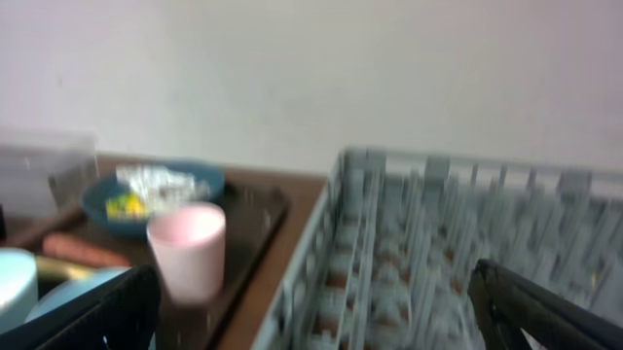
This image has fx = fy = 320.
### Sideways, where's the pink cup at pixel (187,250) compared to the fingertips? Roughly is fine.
11 centimetres left

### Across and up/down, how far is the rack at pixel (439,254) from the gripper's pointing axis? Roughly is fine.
16 centimetres right / 18 centimetres down

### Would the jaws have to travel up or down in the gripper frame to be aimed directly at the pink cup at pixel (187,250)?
down

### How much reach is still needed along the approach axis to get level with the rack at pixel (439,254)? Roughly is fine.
24 centimetres

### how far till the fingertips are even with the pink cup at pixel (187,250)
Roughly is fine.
16 centimetres

